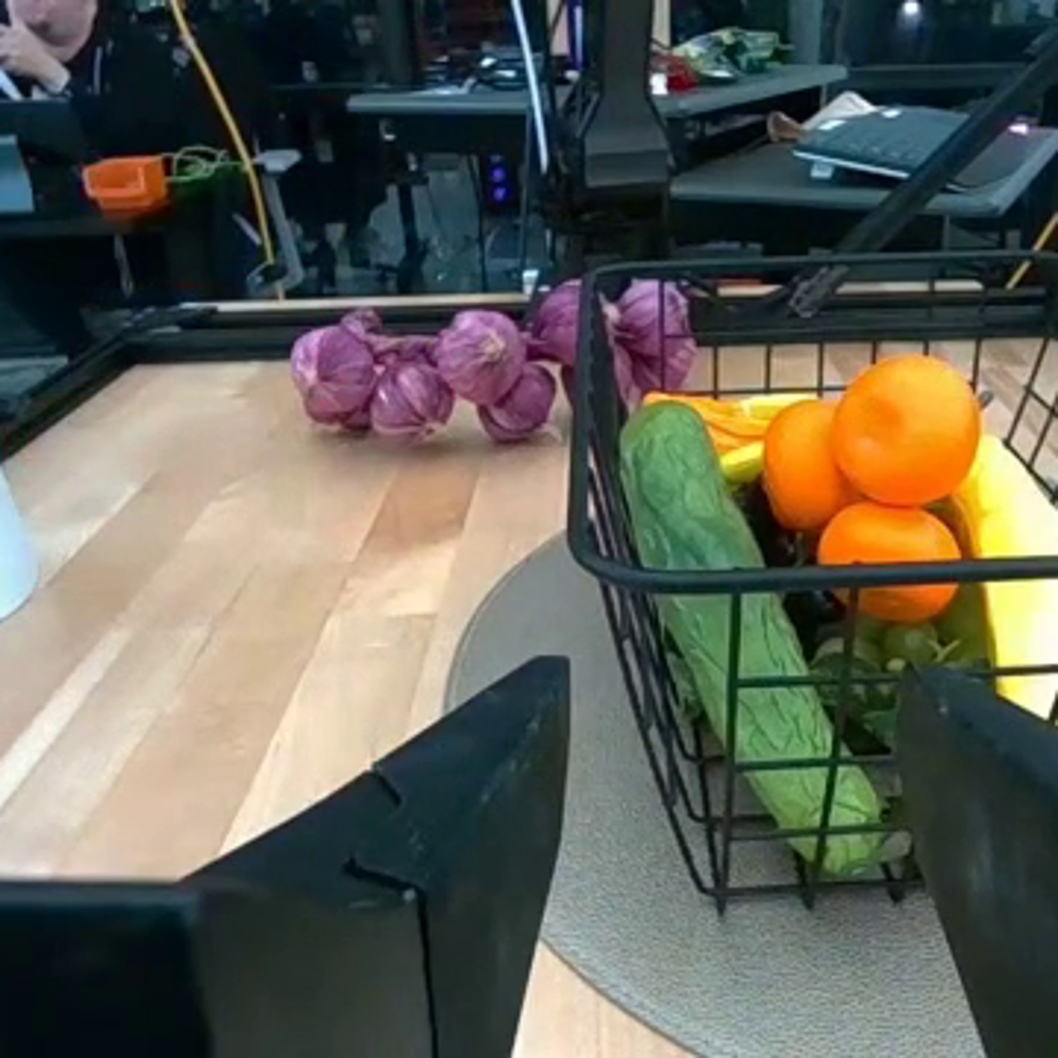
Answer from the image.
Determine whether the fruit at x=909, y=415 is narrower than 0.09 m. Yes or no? Yes.
